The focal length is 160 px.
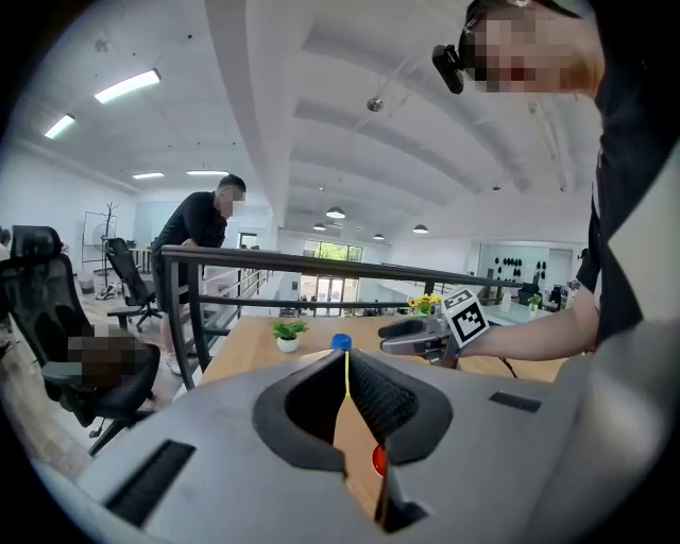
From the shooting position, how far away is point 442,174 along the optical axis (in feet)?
11.952

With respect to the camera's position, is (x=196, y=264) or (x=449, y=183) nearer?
(x=196, y=264)

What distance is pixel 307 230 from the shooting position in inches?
270.47

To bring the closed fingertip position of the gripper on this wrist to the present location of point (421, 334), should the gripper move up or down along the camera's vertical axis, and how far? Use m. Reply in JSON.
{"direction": "down", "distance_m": 0.061}

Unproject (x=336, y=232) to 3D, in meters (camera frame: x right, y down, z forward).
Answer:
(-0.338, -1.752, 7.026)

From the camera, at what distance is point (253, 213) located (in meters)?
5.258

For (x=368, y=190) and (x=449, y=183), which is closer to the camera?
(x=449, y=183)

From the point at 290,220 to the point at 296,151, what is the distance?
368.5cm

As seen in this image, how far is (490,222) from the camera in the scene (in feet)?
12.195

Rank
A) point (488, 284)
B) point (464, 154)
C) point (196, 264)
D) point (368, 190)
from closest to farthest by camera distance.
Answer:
point (196, 264) → point (488, 284) → point (464, 154) → point (368, 190)

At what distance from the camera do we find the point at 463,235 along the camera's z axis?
14.931 ft

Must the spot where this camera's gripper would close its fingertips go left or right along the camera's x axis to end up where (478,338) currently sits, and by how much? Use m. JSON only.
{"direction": "right", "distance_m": 0.239}

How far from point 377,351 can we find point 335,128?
3.840m

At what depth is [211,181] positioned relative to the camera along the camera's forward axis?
12.042ft

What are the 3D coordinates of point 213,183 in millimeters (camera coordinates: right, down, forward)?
(-4025, -2718, 3765)

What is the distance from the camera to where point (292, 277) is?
7.440 meters

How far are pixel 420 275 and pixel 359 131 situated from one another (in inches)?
130.78

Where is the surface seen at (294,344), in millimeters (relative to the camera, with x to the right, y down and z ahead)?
(-138, 207, 418)

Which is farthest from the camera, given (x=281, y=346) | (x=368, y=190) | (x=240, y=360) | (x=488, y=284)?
(x=368, y=190)

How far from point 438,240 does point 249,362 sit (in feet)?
21.613

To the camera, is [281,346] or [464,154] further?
[464,154]

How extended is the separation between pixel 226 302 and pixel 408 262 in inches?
265.12

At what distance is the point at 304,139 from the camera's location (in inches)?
116.37

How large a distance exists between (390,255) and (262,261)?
7.105 metres

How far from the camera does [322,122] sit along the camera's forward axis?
2442 mm

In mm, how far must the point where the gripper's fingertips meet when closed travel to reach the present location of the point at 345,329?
542

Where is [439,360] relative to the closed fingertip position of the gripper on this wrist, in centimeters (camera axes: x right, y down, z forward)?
(16.7, 11.1, 13.8)
